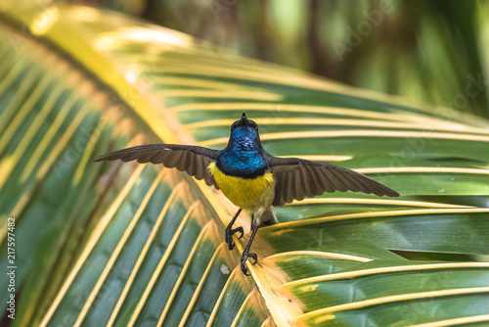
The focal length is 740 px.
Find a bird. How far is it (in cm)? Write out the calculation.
Pixel: (252, 177)
Endpoints: (94, 160), (396, 195)
Size in the image = sqrt((396 - 94)^2 + (195 - 160)^2) = 304 px
Real size ≈ 12.8 cm
Distance from the camera = focal length * real size / size in the image = 740 * 12.8 / 304 = 31.2 cm
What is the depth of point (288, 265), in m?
0.294
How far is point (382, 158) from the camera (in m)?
0.342
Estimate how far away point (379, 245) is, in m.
0.300
